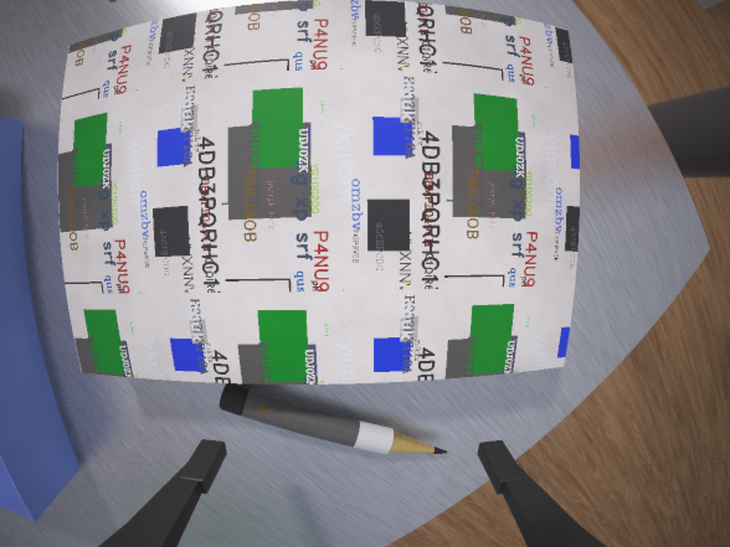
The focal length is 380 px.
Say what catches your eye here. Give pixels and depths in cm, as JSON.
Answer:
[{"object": "marker", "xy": [319, 423], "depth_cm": 18.2}, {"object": "book", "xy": [320, 195], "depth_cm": 14.2}]

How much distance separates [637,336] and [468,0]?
0.761 ft

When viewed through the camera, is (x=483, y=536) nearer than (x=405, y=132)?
No

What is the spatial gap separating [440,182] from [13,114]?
0.26 metres

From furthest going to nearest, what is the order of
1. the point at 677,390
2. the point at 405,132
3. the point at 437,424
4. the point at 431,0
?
the point at 677,390, the point at 437,424, the point at 431,0, the point at 405,132

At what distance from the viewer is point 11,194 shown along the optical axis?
15.1 cm

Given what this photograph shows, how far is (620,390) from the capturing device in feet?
3.36

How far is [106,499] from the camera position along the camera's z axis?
7.88 inches

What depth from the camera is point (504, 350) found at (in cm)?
15.9

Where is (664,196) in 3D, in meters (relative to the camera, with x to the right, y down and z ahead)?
(0.197, -0.051, 0.188)

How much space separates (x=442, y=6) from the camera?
130mm

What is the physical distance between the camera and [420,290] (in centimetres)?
15.1

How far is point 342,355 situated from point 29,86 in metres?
0.25

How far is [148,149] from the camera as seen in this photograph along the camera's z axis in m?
0.13

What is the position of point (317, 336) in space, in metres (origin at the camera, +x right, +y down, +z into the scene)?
(-0.020, 0.026, 0.151)

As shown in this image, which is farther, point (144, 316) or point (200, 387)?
point (200, 387)

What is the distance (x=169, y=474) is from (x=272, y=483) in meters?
0.07

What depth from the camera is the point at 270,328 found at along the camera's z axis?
149 millimetres
